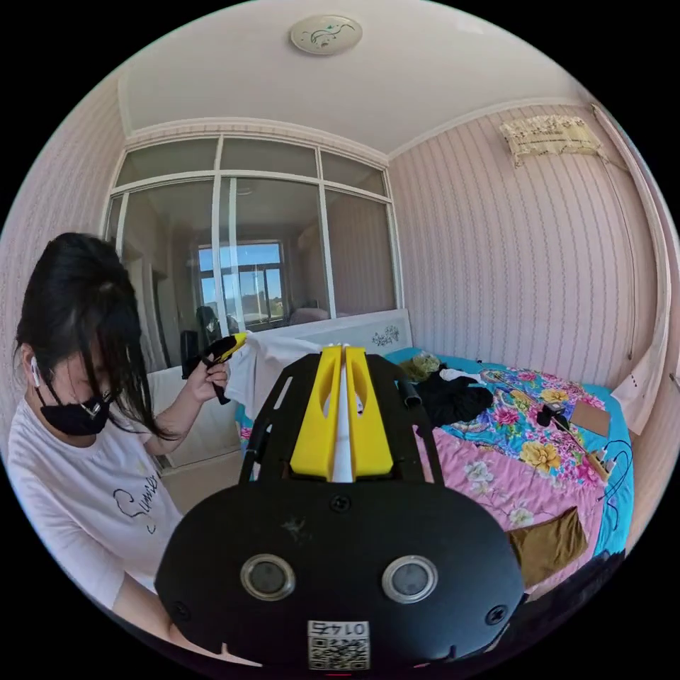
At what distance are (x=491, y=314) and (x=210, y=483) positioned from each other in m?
3.41

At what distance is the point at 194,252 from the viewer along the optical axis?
1.42m

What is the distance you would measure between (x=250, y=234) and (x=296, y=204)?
1.993ft

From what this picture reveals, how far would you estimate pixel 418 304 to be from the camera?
249.7 centimetres

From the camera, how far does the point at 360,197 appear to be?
2.11m

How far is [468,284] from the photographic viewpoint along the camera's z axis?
1.85 metres

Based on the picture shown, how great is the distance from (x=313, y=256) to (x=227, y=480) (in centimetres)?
252.1

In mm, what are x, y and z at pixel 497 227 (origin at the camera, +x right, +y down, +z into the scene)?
(1533, -1173, 1362)

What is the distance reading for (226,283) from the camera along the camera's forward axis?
1.55m

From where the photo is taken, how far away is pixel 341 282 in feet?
7.26

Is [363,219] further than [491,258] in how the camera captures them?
Yes

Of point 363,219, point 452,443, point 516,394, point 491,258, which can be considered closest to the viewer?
point 452,443

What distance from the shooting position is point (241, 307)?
5.512 ft

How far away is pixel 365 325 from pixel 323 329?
539 mm

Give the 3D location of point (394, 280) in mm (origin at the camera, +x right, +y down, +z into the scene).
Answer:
(730, -918, 2585)

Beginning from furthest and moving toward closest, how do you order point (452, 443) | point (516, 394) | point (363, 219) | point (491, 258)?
point (363, 219) > point (491, 258) > point (516, 394) > point (452, 443)

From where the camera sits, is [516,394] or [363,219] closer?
[516,394]

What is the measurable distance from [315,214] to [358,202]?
664 millimetres

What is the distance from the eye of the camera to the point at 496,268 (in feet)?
5.05

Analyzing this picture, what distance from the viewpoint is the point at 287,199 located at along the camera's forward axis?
67.29 inches

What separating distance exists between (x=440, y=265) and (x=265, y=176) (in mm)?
2155

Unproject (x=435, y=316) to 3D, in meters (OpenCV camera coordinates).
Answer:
(1.187, -0.378, 2.324)

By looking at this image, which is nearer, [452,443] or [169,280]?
[452,443]
